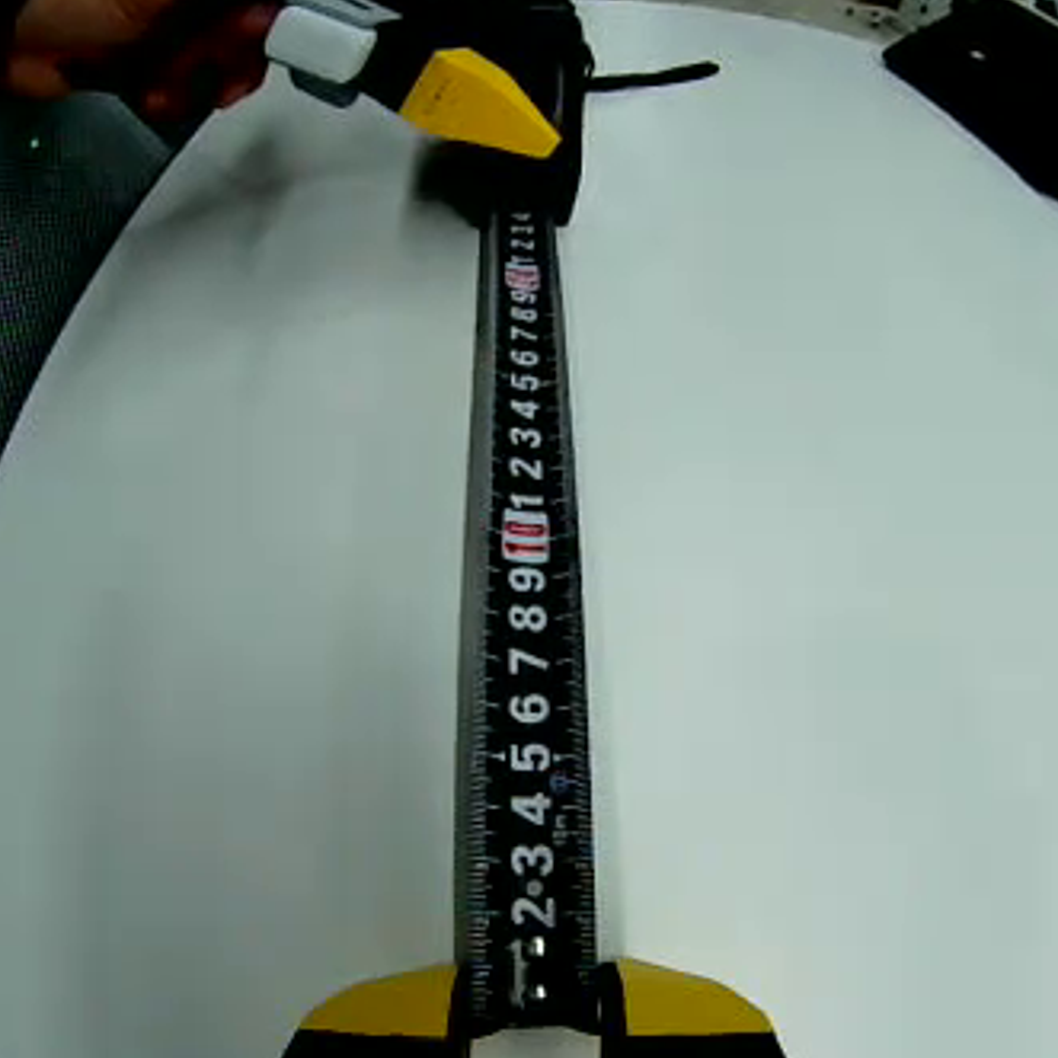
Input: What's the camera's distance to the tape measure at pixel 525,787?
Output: 11.9 cm.
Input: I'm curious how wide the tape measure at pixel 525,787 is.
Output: 2.3 cm.
